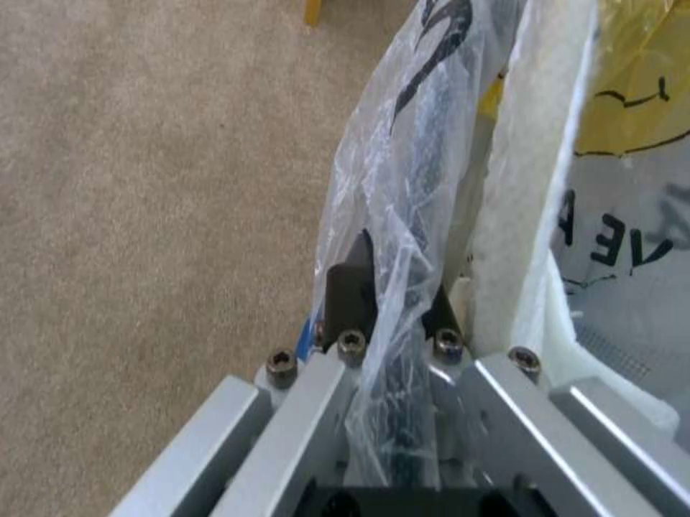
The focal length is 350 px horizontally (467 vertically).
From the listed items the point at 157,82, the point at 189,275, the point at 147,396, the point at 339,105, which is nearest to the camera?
the point at 147,396

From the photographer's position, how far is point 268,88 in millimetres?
566

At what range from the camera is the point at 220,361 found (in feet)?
1.29

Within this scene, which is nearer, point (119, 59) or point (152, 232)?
point (152, 232)

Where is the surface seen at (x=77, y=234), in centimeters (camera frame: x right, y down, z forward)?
(-30.6, -2.3, 40.0)

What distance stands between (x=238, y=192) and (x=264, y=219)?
0.05 meters

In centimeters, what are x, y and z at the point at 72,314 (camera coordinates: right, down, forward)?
(-28.8, 4.2, 36.7)

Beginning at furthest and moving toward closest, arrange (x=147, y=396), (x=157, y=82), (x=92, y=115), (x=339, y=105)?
(x=339, y=105), (x=157, y=82), (x=92, y=115), (x=147, y=396)

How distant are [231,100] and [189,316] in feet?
0.88

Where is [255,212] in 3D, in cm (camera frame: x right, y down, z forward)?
(-12.0, -5.0, 47.5)

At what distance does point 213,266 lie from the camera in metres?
0.43

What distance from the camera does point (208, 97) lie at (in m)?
0.53

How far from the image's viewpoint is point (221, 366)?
0.39m

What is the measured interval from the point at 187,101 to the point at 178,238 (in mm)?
177

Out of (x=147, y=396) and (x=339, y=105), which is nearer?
(x=147, y=396)

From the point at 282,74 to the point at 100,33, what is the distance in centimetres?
26.8

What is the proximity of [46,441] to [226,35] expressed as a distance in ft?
1.61

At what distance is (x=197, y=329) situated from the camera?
0.40m

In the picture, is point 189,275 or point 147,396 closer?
point 147,396

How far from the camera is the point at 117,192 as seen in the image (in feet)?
1.42

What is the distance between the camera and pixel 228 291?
0.42 m

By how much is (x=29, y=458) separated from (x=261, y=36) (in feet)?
1.76

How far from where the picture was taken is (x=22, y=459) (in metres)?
0.31
